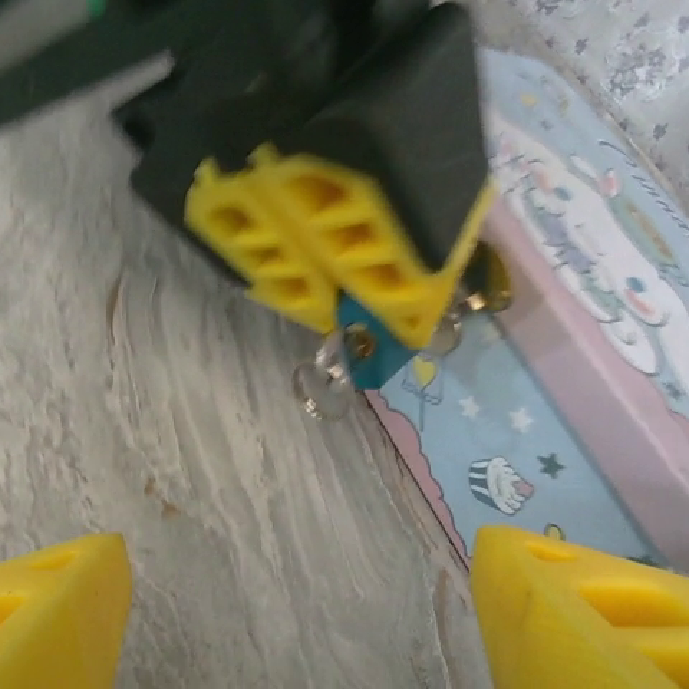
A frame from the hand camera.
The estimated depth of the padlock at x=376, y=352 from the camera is 0.132 m.
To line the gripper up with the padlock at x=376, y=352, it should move 0.018 m right and 0.014 m up.
